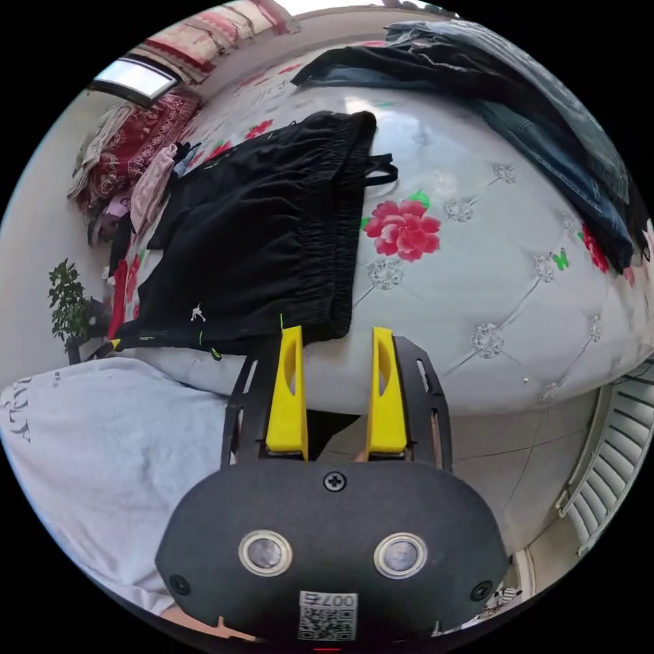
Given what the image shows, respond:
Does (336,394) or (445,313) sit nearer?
(445,313)

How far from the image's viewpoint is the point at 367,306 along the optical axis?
0.189m

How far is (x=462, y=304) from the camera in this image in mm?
158

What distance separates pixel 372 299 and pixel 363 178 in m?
0.161

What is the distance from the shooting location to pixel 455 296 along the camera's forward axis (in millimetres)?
161

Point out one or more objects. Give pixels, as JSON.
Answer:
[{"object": "shorts", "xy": [259, 231]}]

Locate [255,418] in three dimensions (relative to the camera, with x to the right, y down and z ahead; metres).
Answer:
(-0.028, 0.033, 0.068)

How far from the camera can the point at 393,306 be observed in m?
0.181

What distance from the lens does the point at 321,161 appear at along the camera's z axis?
20.1 cm

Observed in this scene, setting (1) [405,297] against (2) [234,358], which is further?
(2) [234,358]

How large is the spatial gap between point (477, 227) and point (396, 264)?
10.9 centimetres

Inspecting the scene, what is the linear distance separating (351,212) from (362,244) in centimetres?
4.6

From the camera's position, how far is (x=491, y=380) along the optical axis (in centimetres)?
14.4

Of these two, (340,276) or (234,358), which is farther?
(234,358)

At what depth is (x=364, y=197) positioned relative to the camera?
7.72 inches

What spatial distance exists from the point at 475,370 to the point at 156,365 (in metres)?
0.584

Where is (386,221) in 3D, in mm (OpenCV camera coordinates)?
(65, -126, 187)

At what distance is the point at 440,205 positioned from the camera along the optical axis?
0.543 ft
